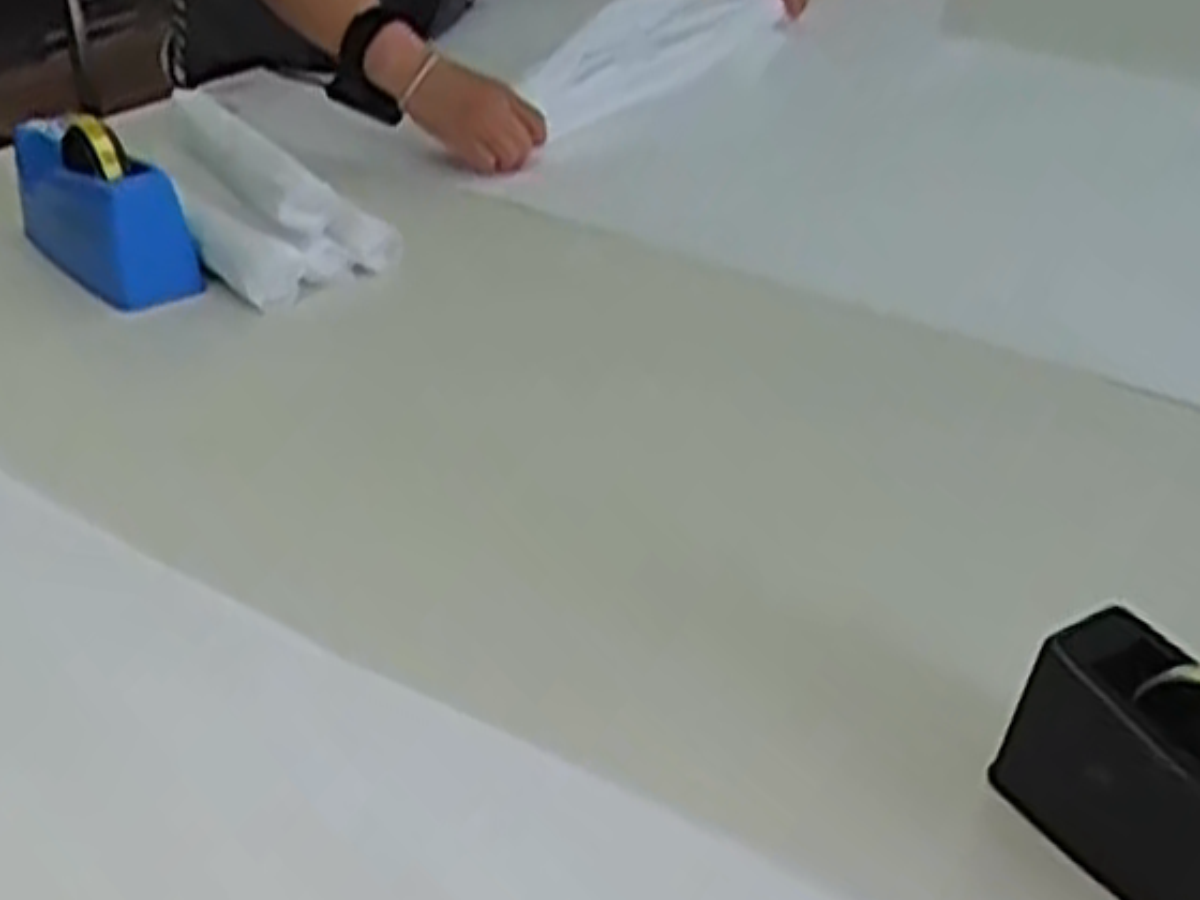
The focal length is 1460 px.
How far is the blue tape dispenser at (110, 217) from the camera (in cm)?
111.0
